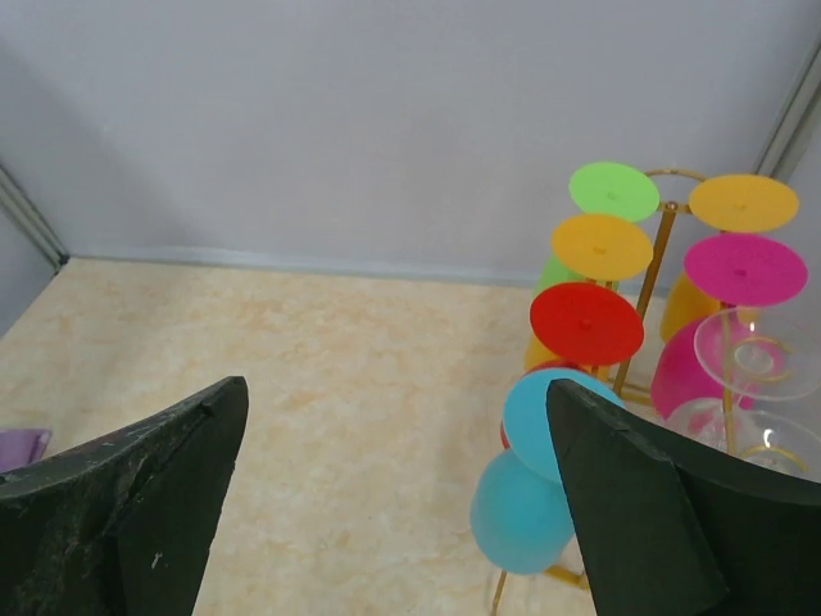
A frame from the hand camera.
Should the robot shift its gripper right or left to make more space between the gripper and the orange disc at (x=603, y=247)? left
Is the gripper's fingertip position past the red disc at (x=583, y=321) after moving 9 cm forward? Write 1 for yes and 0 for no. 0
Work out the camera-relative left/right, up/down and forward/back move that takes the orange disc at (x=603, y=247) to the spot where the red disc at (x=583, y=321) is. Use centimeters. left: 3.0 / down: 5.6 / back: 4.2
